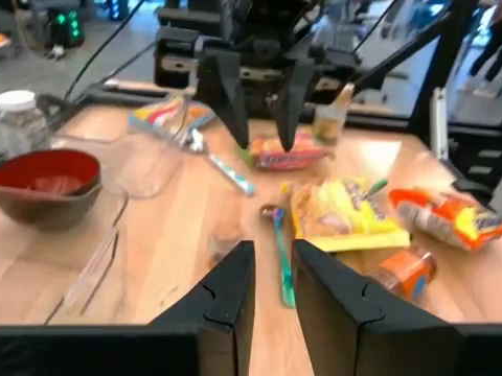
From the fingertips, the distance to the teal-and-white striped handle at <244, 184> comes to 38 centimeters.
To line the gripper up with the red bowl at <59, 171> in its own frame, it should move 23 centimeters left and 6 centimeters down.
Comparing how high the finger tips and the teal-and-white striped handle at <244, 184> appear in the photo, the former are lower.
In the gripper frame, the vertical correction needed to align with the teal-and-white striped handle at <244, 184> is 10 centimeters down.
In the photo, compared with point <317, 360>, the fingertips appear higher.
